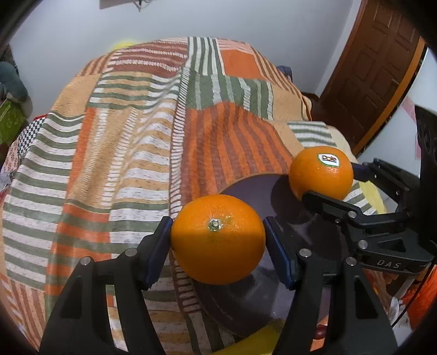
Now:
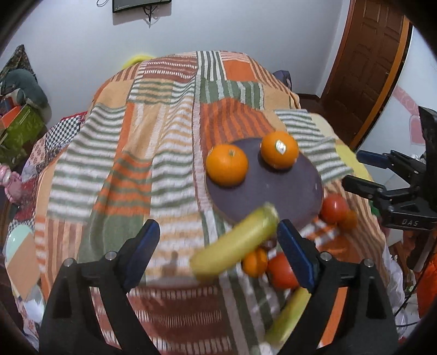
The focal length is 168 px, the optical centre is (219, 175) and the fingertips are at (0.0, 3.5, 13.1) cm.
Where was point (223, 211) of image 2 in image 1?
[219, 320]
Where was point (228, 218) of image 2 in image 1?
[226, 329]
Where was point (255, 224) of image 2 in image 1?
[266, 351]
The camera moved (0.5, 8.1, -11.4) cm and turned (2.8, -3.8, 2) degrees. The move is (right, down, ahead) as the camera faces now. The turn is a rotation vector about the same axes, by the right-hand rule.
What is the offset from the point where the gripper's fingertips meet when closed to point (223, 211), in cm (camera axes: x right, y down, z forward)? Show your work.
Match in image 1: (219, 320)
Lens distortion: too large to triangulate
Estimated depth: about 22.0 cm
Right of the camera = (x - centre x) * depth / focal length = (223 - 219) * 22.0 / 168 = 0.5 cm
Down from the camera = (y - centre y) * depth / focal length = (211 - 175) * 22.0 / 168 = 4.7 cm
From the fingertips = (right, down, depth) - fingertips = (0.5, 4.7, 22.0) - (0.0, 3.5, 13.1) = (0.5, 1.2, 8.9) cm
Between the fingers? no
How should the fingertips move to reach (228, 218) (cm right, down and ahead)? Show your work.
Match in image 1: (226, 329)
Lens distortion: too large to triangulate
Estimated depth: about 21.1 cm
Right of the camera = (x - centre x) * depth / focal length = (228 - 219) * 21.1 / 168 = 1.1 cm
Down from the camera = (y - centre y) * depth / focal length = (218 - 175) * 21.1 / 168 = 5.4 cm
From the fingertips = (right, down, depth) - fingertips = (1.1, 5.4, 21.1) - (0.0, 3.5, 13.1) = (1.1, 1.9, 8.0) cm
Between the fingers? no
